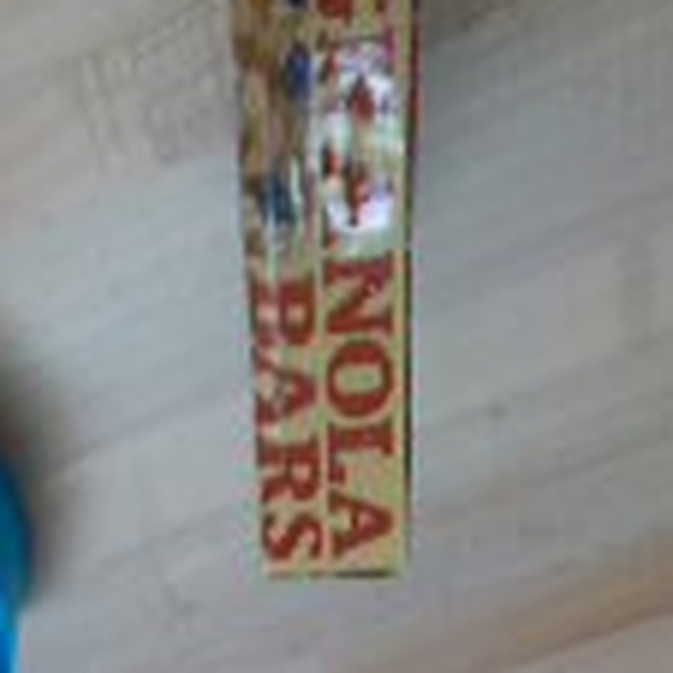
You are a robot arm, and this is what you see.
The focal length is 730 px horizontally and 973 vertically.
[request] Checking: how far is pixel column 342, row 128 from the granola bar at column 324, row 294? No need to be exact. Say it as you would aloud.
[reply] Twenty-four millimetres.
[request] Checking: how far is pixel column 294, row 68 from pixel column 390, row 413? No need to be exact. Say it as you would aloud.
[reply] Fifty-three millimetres.
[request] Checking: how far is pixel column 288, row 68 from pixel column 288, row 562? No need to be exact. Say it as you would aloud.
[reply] Seventy-five millimetres.
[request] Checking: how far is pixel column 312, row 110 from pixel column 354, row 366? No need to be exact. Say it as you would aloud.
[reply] Thirty-eight millimetres.
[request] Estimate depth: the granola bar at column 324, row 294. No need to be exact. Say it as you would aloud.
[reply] One hundred forty millimetres.
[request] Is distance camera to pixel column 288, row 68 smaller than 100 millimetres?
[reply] No.
